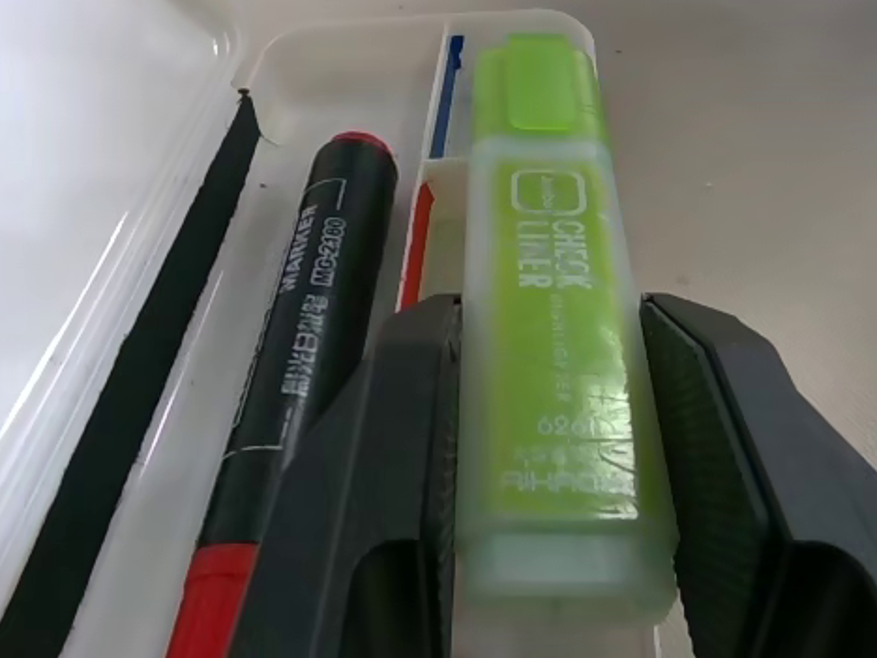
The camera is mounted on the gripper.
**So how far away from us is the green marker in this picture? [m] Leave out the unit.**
0.076

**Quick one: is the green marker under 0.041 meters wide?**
yes

